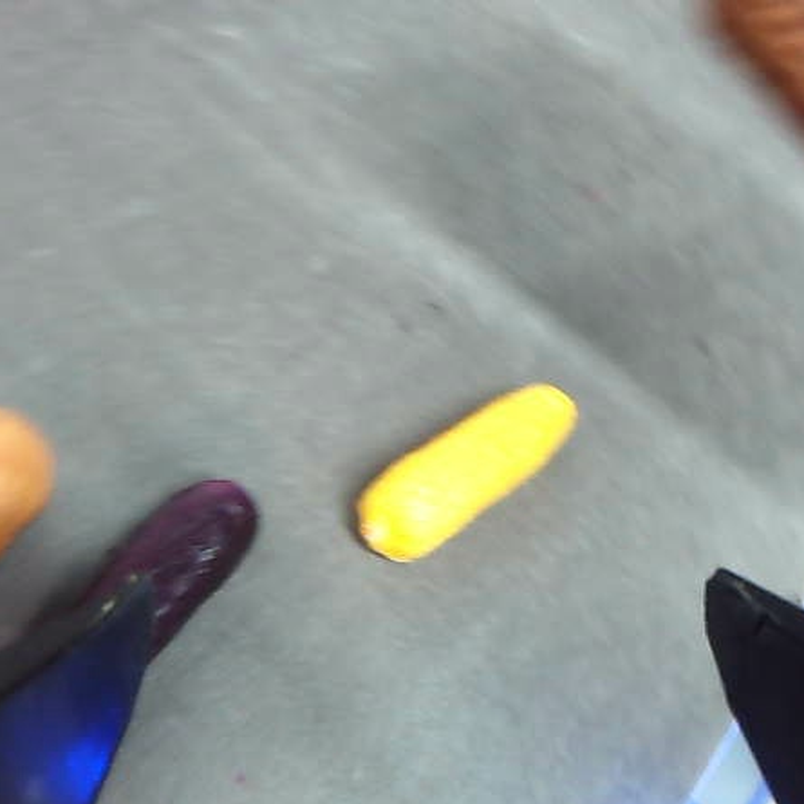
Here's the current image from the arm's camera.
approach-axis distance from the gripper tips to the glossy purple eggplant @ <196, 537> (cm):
17.9
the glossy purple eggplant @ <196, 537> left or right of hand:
left
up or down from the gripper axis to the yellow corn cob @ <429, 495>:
down
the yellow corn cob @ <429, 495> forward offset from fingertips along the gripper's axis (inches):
8.3
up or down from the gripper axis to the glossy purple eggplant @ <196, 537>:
down
